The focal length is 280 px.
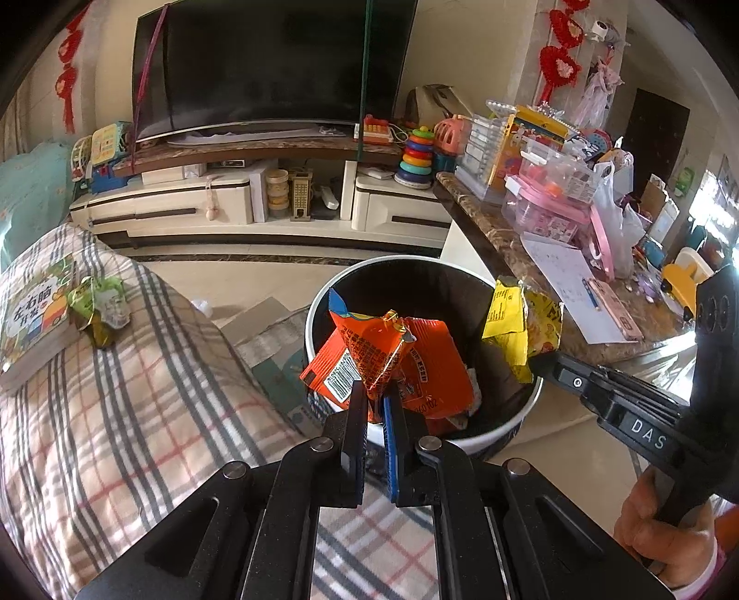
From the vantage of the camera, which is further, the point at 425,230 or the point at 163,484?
the point at 425,230

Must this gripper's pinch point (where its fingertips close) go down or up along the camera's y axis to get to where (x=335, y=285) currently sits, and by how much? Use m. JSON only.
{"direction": "up", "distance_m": 0.063}

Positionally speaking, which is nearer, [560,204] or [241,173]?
[560,204]

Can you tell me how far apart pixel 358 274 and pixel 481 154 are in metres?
0.571

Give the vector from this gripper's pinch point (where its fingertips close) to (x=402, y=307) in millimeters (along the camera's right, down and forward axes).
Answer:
(32, -45, 196)

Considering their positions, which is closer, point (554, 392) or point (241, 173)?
point (554, 392)

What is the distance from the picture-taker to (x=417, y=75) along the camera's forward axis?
0.926 meters

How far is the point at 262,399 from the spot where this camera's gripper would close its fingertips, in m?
0.120

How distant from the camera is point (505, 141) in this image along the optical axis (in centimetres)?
50.2

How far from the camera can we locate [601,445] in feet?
2.199

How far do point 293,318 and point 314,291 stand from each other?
0.422 metres

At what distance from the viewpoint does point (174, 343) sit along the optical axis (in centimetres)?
20.5

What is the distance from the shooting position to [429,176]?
98.2 cm

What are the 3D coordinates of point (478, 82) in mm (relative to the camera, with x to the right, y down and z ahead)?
(489, -1111, 949)

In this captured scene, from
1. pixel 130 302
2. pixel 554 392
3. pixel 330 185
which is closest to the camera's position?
pixel 130 302

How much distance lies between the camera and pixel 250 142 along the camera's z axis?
33.79 inches

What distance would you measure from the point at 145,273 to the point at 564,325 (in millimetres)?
577

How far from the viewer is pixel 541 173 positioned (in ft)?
1.484

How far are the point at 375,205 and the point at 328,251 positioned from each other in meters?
0.280

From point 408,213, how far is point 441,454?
108.2cm

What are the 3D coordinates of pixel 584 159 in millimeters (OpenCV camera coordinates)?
(600, -449, 560)

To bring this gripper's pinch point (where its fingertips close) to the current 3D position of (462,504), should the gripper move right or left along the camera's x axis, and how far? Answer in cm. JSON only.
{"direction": "right", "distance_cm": 2.0}

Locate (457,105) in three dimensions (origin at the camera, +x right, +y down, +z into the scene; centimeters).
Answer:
(37.2, -94.7, 98.8)

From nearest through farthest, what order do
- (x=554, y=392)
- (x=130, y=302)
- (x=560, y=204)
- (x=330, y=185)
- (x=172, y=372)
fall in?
1. (x=172, y=372)
2. (x=130, y=302)
3. (x=560, y=204)
4. (x=554, y=392)
5. (x=330, y=185)

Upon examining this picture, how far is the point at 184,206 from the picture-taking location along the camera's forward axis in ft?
2.994

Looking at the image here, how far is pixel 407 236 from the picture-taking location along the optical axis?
112.7 cm

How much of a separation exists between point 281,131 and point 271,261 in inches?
21.25
